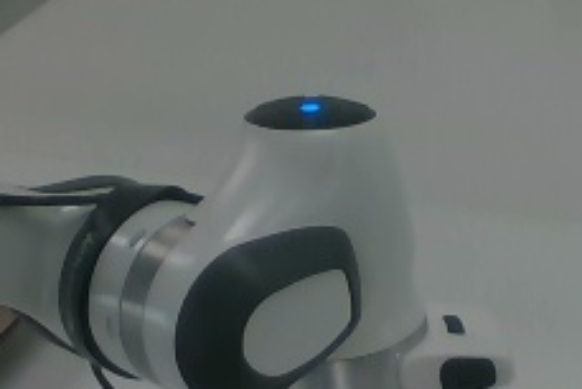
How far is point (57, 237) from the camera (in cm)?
80.0
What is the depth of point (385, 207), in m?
0.80
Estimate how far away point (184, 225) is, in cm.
76.6
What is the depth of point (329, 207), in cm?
78.1
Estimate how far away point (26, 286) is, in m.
0.80
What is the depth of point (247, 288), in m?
0.74
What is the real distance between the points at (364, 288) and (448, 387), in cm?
8.5
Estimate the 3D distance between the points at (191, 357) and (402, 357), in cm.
14.1
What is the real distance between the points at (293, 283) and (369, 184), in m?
0.08
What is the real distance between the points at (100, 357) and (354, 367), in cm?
13.5
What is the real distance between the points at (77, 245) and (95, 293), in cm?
3.2
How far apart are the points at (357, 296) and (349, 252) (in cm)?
2.8
